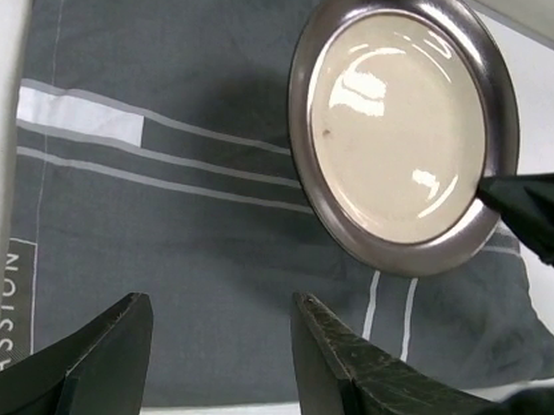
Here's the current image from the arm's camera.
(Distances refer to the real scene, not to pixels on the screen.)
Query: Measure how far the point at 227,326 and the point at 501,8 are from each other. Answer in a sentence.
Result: The distance from the point at 227,326 to the point at 501,8 is 0.644 metres.
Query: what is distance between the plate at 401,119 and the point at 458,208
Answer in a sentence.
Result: A string stretched from the plate at 401,119 to the point at 458,208 would measure 0.084 metres.
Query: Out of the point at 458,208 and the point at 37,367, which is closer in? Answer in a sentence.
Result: Comparing the point at 458,208 with the point at 37,367, the nearer to the camera is the point at 37,367.
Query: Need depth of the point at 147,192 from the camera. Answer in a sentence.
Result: The point at 147,192 lies at roughly 0.373 metres from the camera.
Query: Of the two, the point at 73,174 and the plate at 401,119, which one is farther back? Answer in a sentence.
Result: Comparing the point at 73,174 with the plate at 401,119, the object at greater depth is the plate at 401,119.
